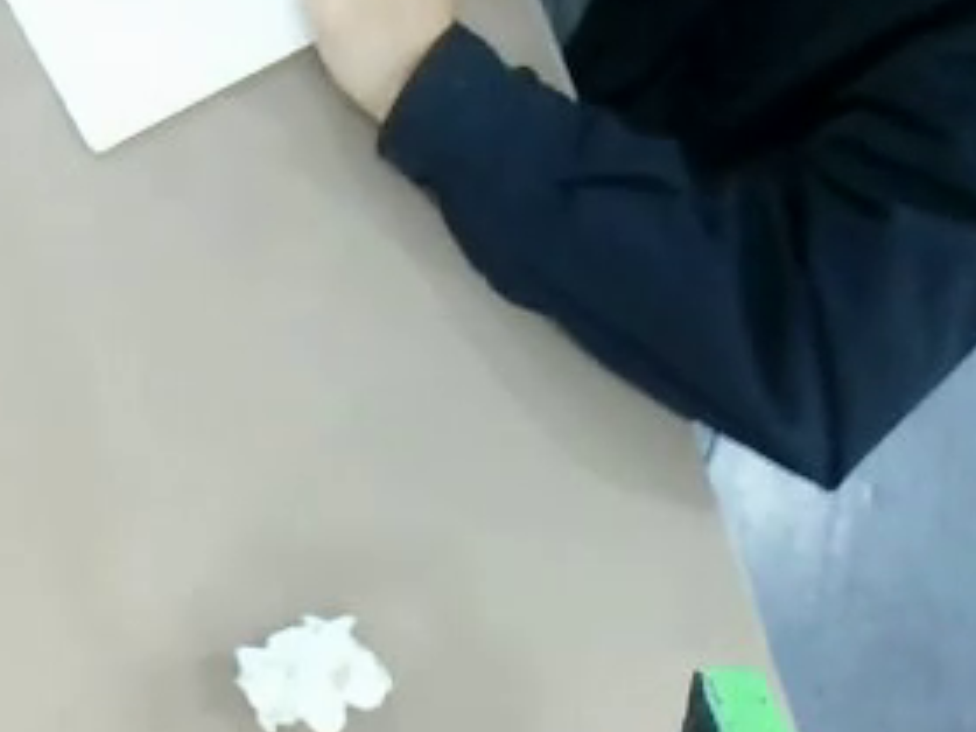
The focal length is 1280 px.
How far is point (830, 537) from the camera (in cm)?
159.1
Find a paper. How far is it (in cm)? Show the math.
Location: (309, 677)
Endpoints: (256, 710), (362, 649)
Size in the image = √((362 - 256)² + (710 - 649)²) = 122 px
Real size ≈ 5.5 cm
Distance = focal length × real size / size in the image = 1280 × 5.5 / 122 = 57.7 cm
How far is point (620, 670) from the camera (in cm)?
59.7
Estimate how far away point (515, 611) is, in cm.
59.6
